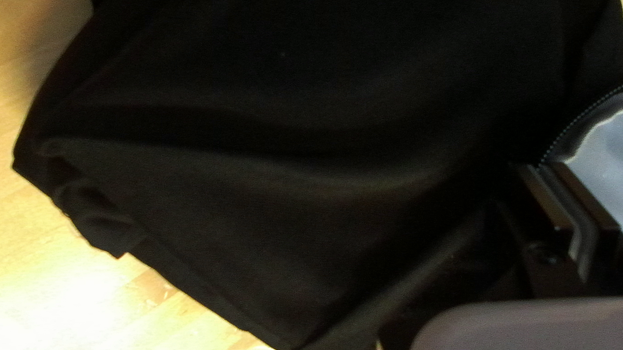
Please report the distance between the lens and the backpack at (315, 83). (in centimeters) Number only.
14.9
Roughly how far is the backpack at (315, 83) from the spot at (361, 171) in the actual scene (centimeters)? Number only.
3.1
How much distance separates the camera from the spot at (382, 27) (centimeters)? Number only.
15.2
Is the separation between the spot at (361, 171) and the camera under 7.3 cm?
No
